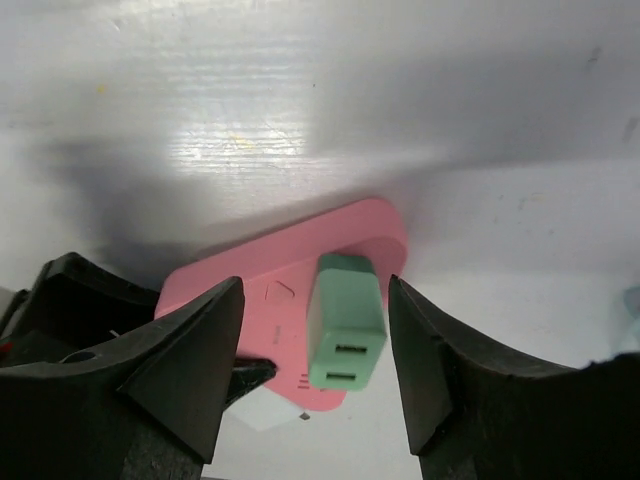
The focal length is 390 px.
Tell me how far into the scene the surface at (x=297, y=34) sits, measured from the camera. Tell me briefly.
The depth of the surface at (x=297, y=34) is 15.8 centimeters.
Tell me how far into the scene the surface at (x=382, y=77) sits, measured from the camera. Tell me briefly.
The depth of the surface at (x=382, y=77) is 16.4 centimeters.
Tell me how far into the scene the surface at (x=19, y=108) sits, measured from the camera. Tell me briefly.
The depth of the surface at (x=19, y=108) is 19.3 centimeters.
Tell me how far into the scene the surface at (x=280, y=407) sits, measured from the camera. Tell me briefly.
The depth of the surface at (x=280, y=407) is 26.0 centimeters.
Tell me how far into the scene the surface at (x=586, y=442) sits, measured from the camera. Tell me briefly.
The depth of the surface at (x=586, y=442) is 3.8 centimeters.
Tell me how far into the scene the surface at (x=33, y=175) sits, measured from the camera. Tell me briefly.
The depth of the surface at (x=33, y=175) is 21.6 centimeters.
